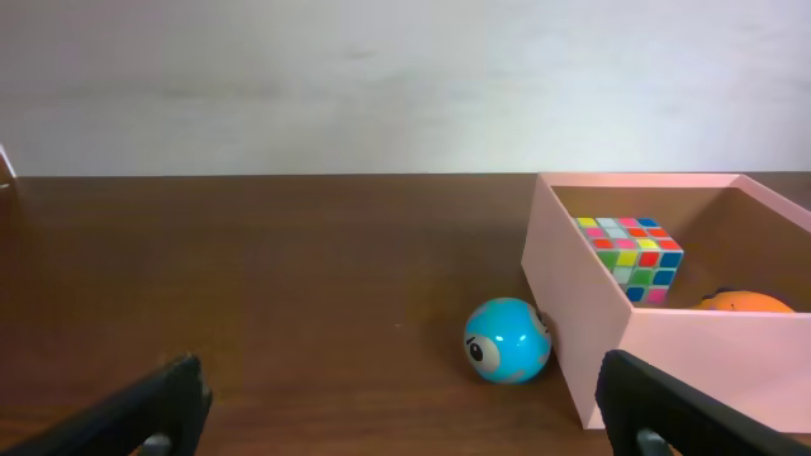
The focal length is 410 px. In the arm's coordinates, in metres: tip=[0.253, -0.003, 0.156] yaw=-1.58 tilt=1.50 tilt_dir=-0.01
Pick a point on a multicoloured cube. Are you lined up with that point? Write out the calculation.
Multicoloured cube: at (630, 257)
Where the gripper would land if lowered straight down: below the image
Offset right in the image ≈ 0.192 m
Offset up in the image ≈ 0.222 m
Image right, in the arm's axes = (cos(yaw), sin(yaw)) = (cos(-1.58), sin(-1.58)) = (-0.009, -1.000)
Image up, in the arm's axes = (-sin(yaw), cos(yaw)) = (1.000, -0.009)
Move = offset right × image right + offset up × image up = 0.192 × (-0.009, -1.000) + 0.222 × (1.000, -0.009) = (0.220, -0.194) m
New position = tip + move = (0.253, -0.003) + (0.220, -0.194) = (0.473, -0.197) m
Length of the move = √(0.220² + (-0.194)²) = 0.293 m
Lined up (within 0.02 m)? 0.293 ≥ 0.02, so no
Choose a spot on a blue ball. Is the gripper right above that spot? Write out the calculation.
Blue ball: at (507, 341)
Where the gripper would land if lowered straight down: below the image
Offset right in the image ≈ 0.068 m
Offset up in the image ≈ 0.128 m
Image right, in the arm's axes = (cos(yaw), sin(yaw)) = (cos(-1.58), sin(-1.58)) = (-0.009, -1.000)
Image up, in the arm's axes = (-sin(yaw), cos(yaw)) = (1.000, -0.009)
Move = offset right × image right + offset up × image up = 0.068 × (-0.009, -1.000) + 0.128 × (1.000, -0.009) = (0.127, -0.069) m
New position = tip + move = (0.253, -0.003) + (0.127, -0.069) = (0.380, -0.072) m
Length of the move = √(0.127² + (-0.069)²) = 0.145 m
Lined up (within 0.02 m)? 0.145 ≥ 0.02, so no
